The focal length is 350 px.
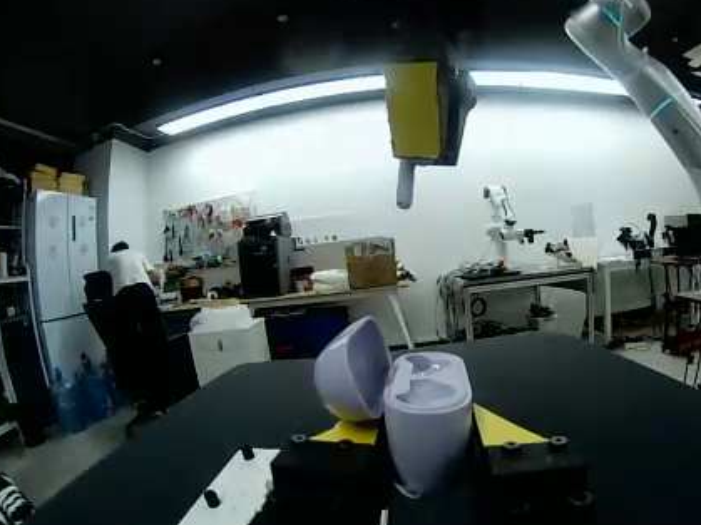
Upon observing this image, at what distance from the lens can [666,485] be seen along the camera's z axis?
0.13m

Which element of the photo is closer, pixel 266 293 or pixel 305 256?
pixel 266 293

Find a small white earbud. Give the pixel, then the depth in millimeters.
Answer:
(405, 183), 146 millimeters

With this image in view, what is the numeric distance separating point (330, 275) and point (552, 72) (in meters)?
2.55

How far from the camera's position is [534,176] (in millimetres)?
2894

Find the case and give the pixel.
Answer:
(427, 397)

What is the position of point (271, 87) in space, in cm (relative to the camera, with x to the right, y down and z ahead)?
(-76.8, -152.4, 282.2)

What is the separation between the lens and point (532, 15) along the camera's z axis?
235.7 cm

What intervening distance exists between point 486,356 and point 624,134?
12.271 feet

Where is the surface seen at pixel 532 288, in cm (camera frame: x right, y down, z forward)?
(164.4, 23.3, 289.8)

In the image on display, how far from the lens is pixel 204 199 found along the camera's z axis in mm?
3436

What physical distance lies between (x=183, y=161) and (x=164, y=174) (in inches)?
11.34

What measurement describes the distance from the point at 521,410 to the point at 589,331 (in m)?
2.37

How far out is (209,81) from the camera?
3109mm

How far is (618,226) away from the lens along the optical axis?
2.71m

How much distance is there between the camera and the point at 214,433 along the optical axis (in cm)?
37.9

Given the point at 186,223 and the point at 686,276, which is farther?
the point at 186,223

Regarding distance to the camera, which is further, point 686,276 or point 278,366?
point 686,276

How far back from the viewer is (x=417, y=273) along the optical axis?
3.04 m
